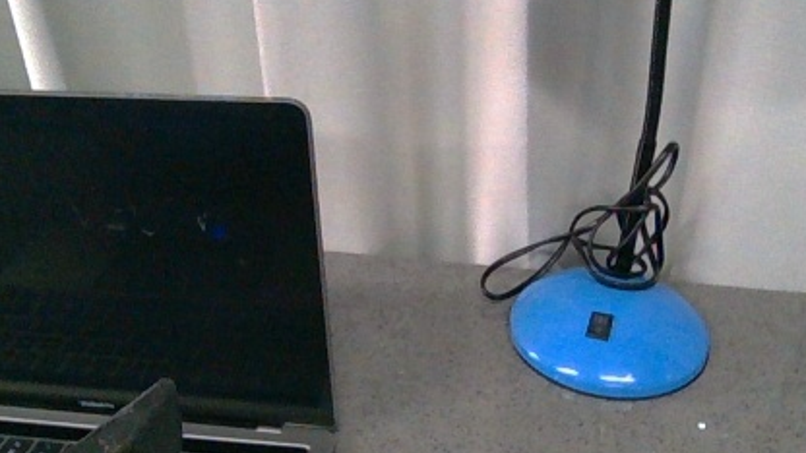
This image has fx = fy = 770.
The laptop at (188, 264) appears at a camera distance of 40.7 cm.
Lining my fingers up with the laptop at (188, 264) takes a sideways move of 13.1 cm to the left.
